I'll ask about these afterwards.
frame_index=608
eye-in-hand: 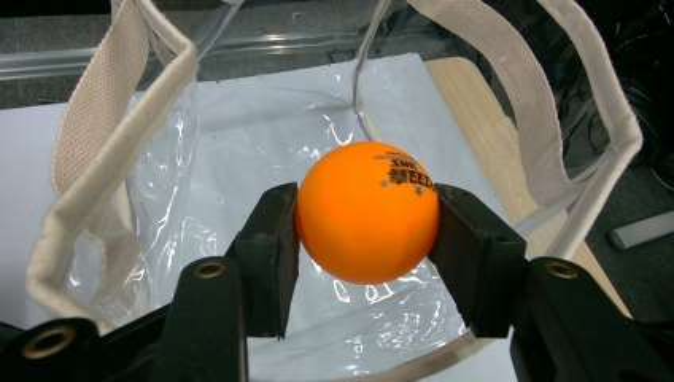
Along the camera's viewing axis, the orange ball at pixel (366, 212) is 7 centimeters out.
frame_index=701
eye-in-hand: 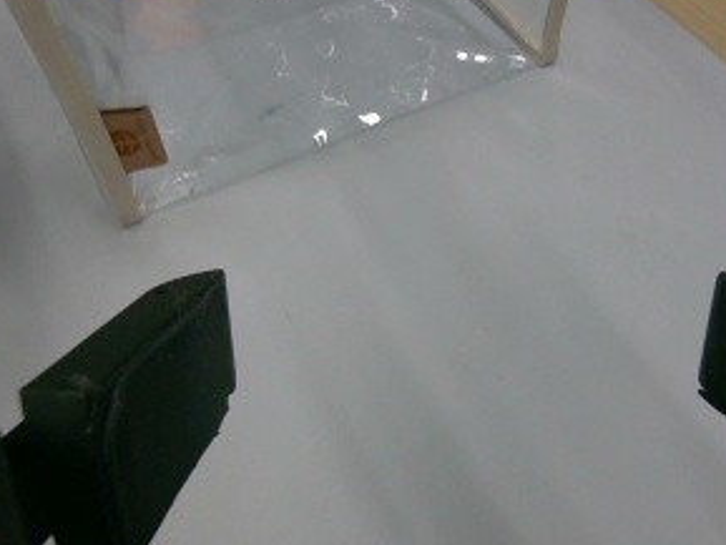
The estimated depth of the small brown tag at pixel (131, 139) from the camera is 23 centimeters.
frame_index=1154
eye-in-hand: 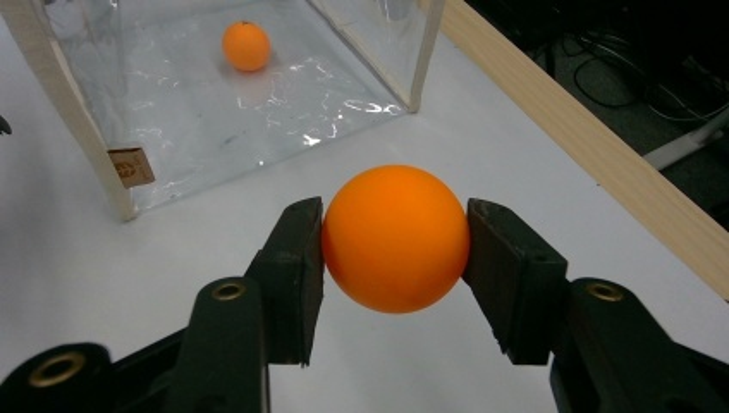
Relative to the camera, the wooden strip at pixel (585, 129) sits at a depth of 39 centimeters.
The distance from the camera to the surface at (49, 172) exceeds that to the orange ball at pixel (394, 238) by 18 centimeters.
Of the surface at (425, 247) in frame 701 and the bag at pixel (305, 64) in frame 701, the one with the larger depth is the bag at pixel (305, 64) in frame 701.
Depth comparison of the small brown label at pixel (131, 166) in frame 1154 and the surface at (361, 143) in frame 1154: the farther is the surface at (361, 143) in frame 1154.
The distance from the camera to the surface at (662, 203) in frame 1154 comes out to 35 centimeters.
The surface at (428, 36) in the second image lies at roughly 32 centimeters from the camera.
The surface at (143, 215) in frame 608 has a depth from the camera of 29 centimeters.
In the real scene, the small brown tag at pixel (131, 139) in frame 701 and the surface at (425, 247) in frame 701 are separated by 13 centimeters, point to point.
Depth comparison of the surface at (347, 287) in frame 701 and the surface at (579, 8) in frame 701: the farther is the surface at (579, 8) in frame 701.
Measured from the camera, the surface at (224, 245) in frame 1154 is 25 centimeters away.
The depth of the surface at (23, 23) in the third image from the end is 110 centimeters.
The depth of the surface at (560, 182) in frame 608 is 17 centimeters.
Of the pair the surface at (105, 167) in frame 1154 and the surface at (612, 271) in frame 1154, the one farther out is the surface at (612, 271) in frame 1154.
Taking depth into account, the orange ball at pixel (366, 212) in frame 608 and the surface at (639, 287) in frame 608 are 146 centimeters apart.
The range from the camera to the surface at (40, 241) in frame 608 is 8 centimeters.
